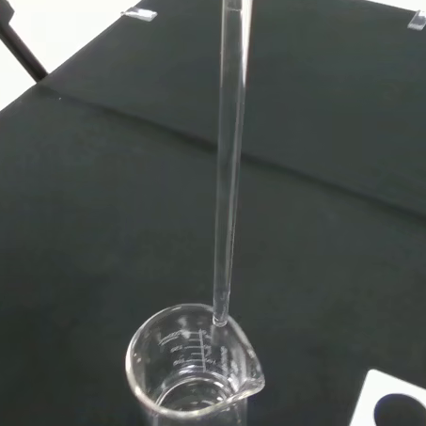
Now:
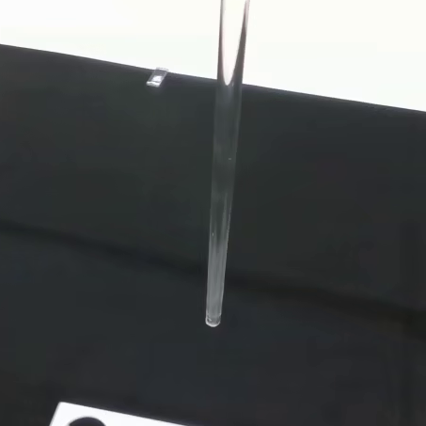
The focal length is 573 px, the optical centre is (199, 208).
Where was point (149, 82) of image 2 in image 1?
[410, 24]
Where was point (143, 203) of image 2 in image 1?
[412, 157]
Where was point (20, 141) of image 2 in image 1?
[270, 78]
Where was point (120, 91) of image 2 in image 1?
[378, 33]
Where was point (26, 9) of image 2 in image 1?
out of view
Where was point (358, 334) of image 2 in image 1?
out of view
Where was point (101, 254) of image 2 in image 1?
[365, 207]
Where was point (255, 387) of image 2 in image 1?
out of view
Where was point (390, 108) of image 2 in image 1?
out of view
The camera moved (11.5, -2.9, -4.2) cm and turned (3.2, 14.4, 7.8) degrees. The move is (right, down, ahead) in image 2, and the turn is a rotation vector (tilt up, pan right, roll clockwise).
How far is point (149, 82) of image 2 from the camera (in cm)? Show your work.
In image 1: (410, 24)
Lens distortion: small
With the camera's turn undone = (410, 24) rotated by (-3.2, -14.4, -7.8) degrees = (233, 52)
Shift in x = 233 - 149 = 84 px
Pixels from centre = 233 - 199 = 34 px
Depth = (focal length * move right - pixels from centre * move ahead) / shift = (573 * 11.5 - 34 * (-4.2)) / 84 = (6589.5 - (-142.8)) / 84 = 6732.3 / 84 = 80.1 cm
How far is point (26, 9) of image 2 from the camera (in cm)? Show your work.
In image 1: out of view, so can't triangulate
Depth by eye ≈ 85.2 cm
